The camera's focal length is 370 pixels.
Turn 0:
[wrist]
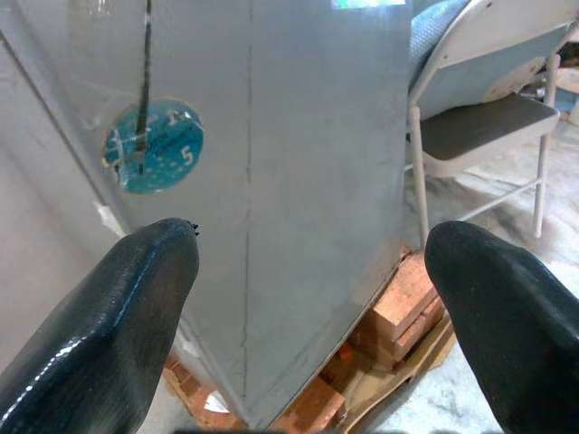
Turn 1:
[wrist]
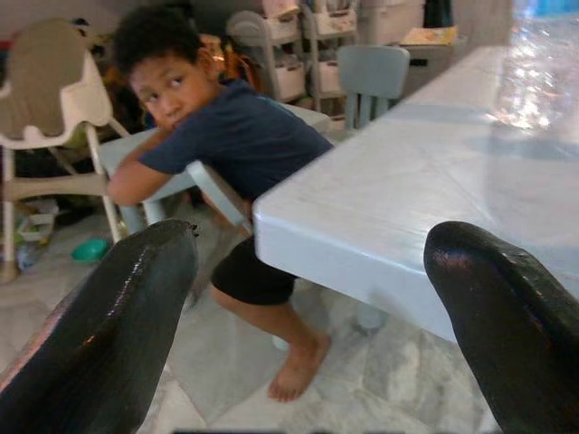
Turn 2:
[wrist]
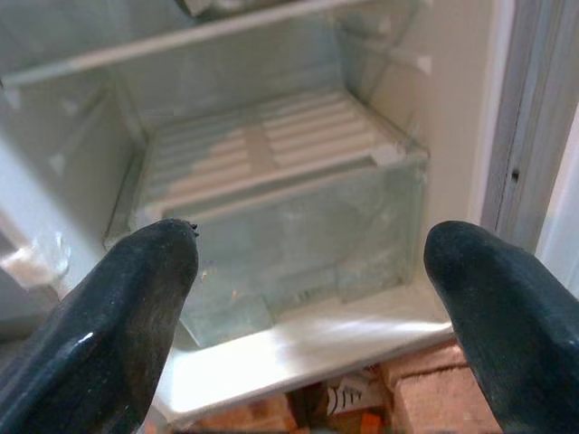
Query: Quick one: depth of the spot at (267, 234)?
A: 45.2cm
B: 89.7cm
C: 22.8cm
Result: A
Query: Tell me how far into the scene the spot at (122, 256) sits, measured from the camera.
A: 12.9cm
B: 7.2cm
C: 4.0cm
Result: B
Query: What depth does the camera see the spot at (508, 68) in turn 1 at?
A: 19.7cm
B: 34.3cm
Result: B
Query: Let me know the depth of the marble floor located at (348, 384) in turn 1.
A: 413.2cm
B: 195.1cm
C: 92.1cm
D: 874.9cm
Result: C
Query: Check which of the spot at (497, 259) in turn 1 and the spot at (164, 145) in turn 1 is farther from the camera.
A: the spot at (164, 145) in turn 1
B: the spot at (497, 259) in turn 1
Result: A
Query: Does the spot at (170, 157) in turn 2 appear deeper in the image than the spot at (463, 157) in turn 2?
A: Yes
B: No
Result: A
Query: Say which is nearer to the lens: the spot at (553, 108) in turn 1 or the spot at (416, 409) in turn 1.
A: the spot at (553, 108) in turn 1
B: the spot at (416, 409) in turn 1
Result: A
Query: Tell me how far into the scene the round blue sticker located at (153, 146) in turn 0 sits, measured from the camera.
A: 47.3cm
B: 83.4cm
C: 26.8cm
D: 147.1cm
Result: C
